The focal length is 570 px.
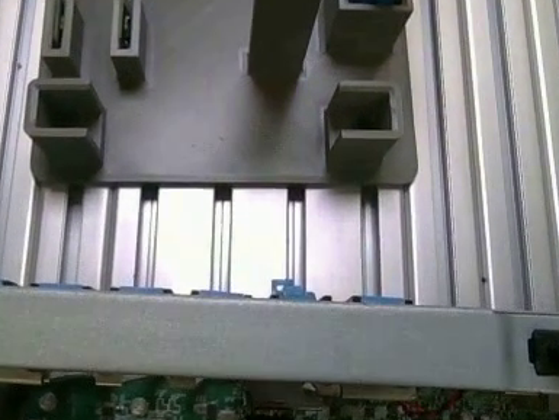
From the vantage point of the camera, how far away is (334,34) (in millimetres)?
308

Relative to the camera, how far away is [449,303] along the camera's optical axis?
302 mm

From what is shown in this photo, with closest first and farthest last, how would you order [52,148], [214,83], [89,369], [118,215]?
1. [89,369]
2. [52,148]
3. [118,215]
4. [214,83]

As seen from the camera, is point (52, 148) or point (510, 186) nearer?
point (52, 148)

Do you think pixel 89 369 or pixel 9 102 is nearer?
pixel 89 369

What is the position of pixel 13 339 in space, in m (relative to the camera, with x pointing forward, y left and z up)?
(0.113, 0.055, -0.027)

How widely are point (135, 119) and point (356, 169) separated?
12.1 cm

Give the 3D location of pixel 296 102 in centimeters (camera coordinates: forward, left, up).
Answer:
(31.6, -0.9, 5.9)

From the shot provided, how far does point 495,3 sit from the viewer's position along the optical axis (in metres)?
0.357

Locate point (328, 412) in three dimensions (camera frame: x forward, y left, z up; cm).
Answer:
(26.1, -2.2, -9.2)

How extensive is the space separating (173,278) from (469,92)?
0.198 m

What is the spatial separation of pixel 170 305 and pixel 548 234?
0.260 metres

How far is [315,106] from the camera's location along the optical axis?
1.040ft

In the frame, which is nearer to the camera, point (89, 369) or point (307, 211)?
point (89, 369)

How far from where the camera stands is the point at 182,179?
29.8cm

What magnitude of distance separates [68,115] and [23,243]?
2.73 inches

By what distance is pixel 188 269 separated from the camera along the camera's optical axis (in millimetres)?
290

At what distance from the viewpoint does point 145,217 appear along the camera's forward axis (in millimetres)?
296

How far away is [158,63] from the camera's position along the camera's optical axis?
1.026 feet

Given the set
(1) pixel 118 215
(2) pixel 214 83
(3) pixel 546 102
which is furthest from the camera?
(3) pixel 546 102

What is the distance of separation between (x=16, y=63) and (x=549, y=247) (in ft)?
1.017

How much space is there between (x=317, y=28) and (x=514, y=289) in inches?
7.00

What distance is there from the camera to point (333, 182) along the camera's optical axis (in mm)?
308
